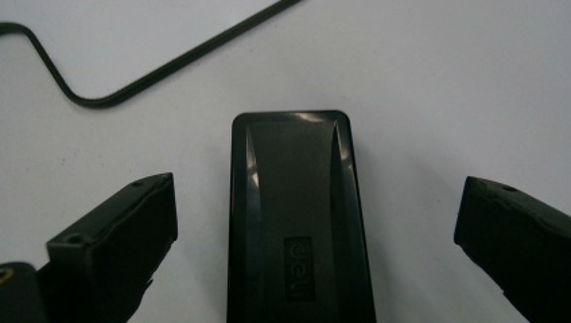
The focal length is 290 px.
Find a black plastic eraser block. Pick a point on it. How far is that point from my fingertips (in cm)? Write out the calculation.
Where the fingertips would meet: at (308, 178), depth: about 11.2 cm
Black plastic eraser block: at (300, 277), depth: about 10.0 cm
Ahead = object depth - fingertip depth = 10.0 - 11.2 = -1.2 cm
Right of the fingertips: about -0.3 cm
Down from the fingertips: about 3.3 cm
Total distance = sqrt(ahead^2 + right^2 + down^2) = sqrt((-1.2)^2 + (-0.3)^2 + 3.3^2) = 3.5 cm
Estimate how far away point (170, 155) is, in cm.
14.3
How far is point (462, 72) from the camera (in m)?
0.165
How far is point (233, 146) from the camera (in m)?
0.116
